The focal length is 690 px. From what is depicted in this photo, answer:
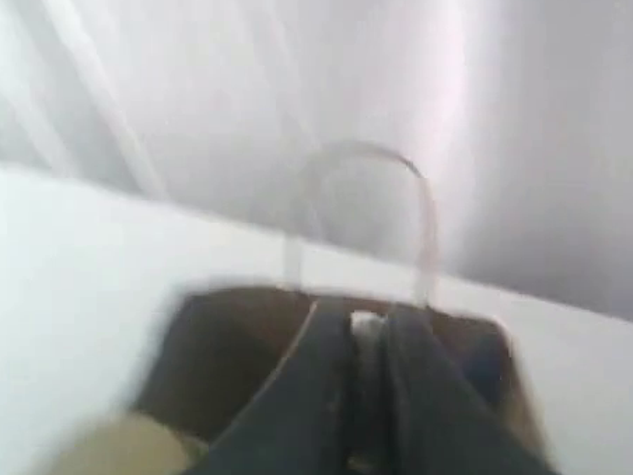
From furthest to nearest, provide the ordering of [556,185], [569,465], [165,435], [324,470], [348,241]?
[348,241], [556,185], [569,465], [165,435], [324,470]

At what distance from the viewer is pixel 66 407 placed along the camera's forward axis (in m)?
0.728

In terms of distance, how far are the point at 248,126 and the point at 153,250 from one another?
198mm

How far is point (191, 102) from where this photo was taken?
3.103 feet

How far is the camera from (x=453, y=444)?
0.077m

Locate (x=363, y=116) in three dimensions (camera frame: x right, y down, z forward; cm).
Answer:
(5.3, -13.8, 77.9)

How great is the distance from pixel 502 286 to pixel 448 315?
486 mm

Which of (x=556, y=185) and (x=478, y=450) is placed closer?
(x=478, y=450)

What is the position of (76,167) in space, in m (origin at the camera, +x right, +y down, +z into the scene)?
(-0.424, -0.126, 1.257)

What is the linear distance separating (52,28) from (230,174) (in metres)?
0.334

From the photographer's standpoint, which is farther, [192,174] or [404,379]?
[192,174]

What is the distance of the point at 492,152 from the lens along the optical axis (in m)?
0.699

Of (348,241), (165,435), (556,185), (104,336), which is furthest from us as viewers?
(348,241)

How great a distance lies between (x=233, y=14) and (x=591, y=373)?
0.535m

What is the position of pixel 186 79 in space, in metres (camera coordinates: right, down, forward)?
(-0.172, -0.210, 0.916)

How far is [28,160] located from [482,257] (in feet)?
3.038

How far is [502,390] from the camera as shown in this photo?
0.318 meters

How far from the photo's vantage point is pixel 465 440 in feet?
0.255

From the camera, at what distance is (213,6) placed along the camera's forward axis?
794 millimetres

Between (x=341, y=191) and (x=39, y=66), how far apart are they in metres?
0.552

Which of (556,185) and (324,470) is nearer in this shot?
(324,470)

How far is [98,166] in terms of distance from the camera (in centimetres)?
120.8

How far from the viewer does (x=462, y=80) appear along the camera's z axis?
2.172 feet
